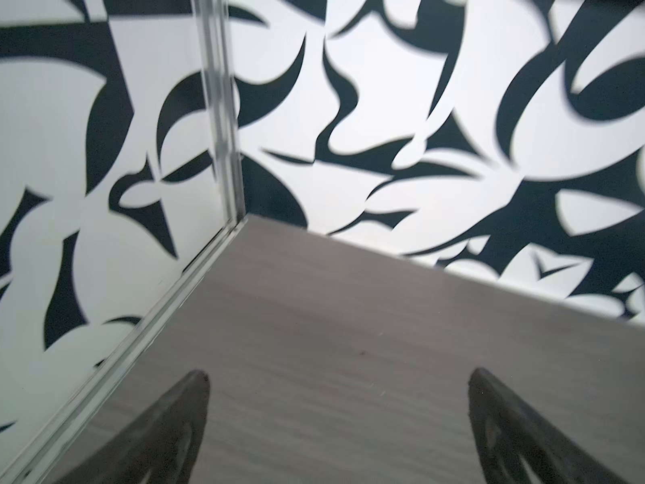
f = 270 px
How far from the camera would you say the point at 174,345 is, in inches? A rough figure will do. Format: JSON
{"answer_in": 14}
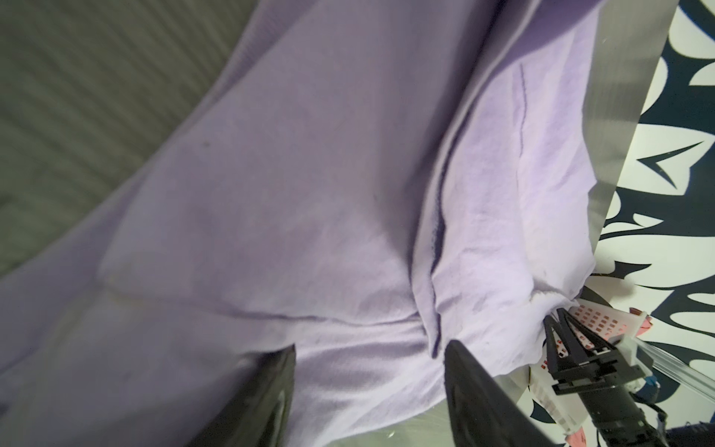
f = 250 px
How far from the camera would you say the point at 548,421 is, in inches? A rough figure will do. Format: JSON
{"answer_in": 27}
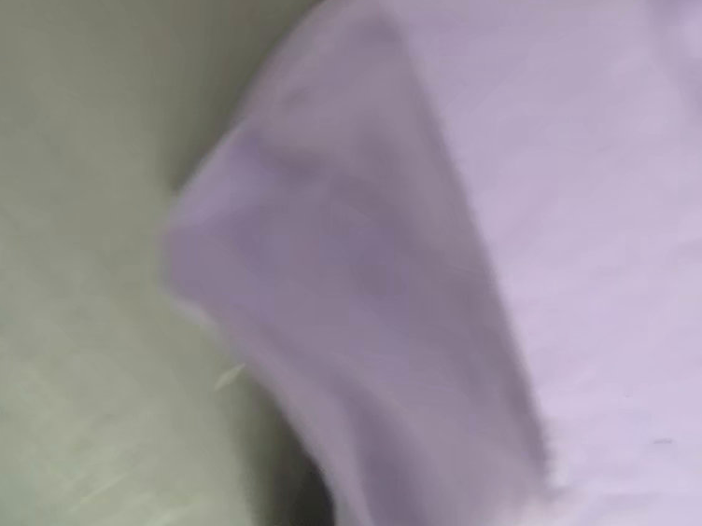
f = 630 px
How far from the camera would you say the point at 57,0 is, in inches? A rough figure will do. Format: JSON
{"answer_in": 6}
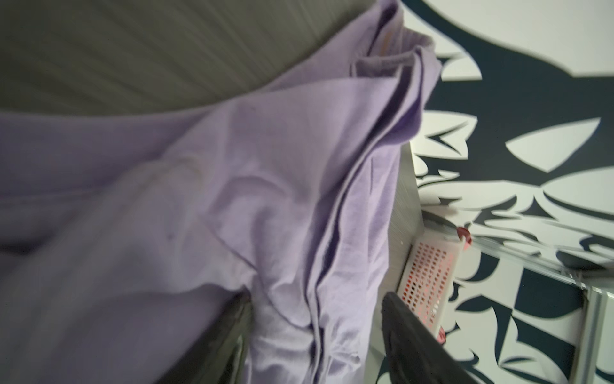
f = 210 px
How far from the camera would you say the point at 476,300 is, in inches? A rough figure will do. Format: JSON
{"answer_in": 28}
